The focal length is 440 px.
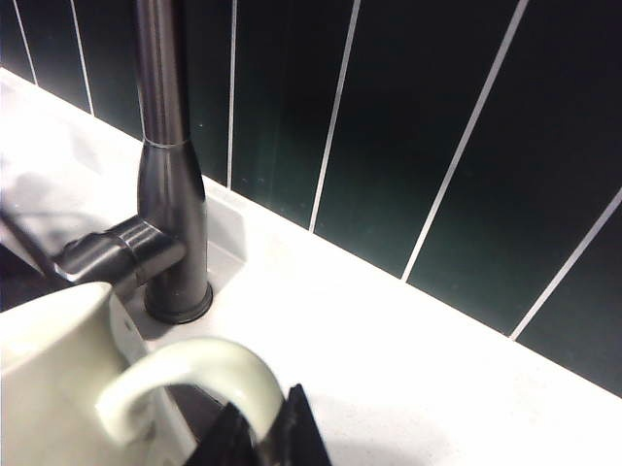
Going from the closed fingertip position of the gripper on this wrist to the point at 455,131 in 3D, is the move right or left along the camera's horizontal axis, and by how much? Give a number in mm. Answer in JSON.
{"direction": "right", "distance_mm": 83}

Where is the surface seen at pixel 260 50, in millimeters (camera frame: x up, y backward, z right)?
(110, -269, -34)

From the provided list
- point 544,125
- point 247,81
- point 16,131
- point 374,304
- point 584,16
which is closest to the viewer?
point 584,16

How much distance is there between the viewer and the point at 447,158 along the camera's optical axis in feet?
0.812

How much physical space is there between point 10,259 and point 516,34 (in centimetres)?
36.5

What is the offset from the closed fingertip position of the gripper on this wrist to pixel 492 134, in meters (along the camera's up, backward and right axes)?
(0.087, -0.132, 0.099)

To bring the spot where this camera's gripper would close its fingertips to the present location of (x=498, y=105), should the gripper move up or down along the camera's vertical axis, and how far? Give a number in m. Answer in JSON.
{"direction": "up", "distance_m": 0.100}

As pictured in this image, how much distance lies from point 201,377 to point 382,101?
0.658ft

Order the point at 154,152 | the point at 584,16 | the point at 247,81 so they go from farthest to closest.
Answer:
1. the point at 247,81
2. the point at 154,152
3. the point at 584,16

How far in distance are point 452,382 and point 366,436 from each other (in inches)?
2.99

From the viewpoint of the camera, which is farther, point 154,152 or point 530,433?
point 530,433

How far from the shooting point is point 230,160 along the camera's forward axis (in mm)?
330

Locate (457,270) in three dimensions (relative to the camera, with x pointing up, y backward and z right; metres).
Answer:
(-0.025, -0.281, 0.089)

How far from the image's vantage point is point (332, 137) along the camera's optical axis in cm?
27.9

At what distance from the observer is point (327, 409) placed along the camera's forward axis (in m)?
0.295

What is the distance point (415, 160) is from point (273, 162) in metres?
0.104

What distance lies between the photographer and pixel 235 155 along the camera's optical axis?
1.067 feet

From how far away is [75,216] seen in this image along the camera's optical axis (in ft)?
1.252

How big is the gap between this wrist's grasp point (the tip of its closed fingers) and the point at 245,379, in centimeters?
1.2

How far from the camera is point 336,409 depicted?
296 millimetres

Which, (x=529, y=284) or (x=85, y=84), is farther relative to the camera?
(x=85, y=84)

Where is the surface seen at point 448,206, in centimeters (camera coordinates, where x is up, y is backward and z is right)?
(1.5, -26.2, 7.8)

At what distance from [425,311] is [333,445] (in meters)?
0.104

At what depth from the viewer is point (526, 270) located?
25.8 cm

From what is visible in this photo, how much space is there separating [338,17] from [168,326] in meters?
0.233

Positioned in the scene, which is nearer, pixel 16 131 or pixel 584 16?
pixel 584 16

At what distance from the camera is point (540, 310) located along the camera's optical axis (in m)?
0.266
